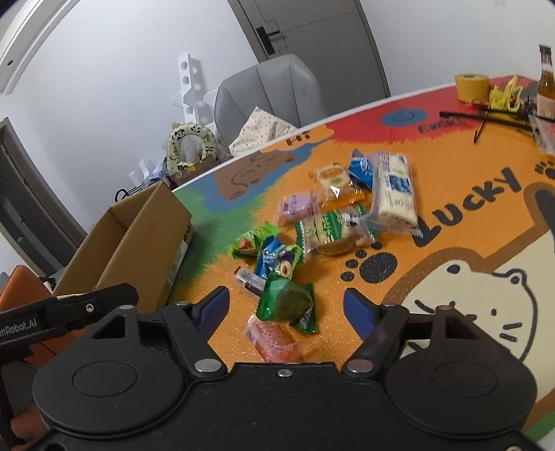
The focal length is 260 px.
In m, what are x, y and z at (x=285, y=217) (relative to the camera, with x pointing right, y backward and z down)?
(0.001, -0.307, -0.015)

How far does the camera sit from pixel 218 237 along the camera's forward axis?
370mm

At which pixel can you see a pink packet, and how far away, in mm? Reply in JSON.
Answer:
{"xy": [274, 338], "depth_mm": 191}

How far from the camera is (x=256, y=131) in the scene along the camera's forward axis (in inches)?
40.32

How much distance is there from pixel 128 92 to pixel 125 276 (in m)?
2.087

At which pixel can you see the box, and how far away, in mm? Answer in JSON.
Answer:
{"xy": [139, 243], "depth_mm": 279}

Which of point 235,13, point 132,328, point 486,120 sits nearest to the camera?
point 132,328

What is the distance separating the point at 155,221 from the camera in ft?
1.033

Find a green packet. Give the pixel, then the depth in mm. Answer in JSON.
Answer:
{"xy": [286, 302], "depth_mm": 196}

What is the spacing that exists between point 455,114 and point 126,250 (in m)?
0.538

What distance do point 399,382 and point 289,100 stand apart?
1124mm

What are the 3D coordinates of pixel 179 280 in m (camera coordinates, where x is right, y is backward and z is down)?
(-0.145, -0.333, 0.070)

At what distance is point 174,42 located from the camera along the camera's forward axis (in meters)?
1.419

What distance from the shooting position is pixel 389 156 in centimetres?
29.5

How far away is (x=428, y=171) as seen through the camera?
29.3 centimetres

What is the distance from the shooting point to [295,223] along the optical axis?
0.967 feet

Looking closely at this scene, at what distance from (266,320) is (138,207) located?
318 mm

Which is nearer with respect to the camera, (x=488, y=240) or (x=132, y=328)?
(x=132, y=328)

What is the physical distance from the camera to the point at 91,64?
1361 mm

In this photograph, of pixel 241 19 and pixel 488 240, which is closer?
pixel 488 240
